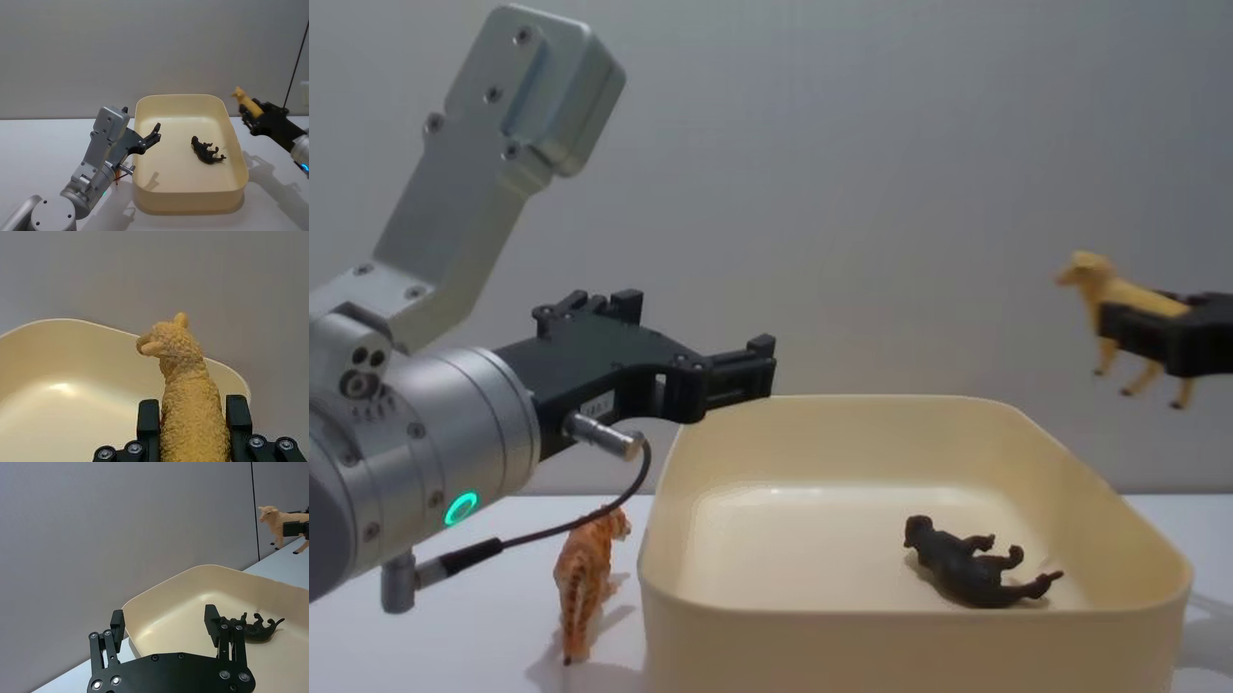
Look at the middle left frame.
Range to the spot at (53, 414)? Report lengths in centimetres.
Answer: 42.2
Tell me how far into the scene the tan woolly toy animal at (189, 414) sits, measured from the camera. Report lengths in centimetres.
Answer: 16.3
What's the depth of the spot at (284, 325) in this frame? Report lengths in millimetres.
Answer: 327
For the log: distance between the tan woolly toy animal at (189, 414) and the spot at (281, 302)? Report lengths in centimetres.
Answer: 18.9
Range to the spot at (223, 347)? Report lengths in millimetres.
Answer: 369
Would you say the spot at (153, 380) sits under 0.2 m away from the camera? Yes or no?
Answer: No
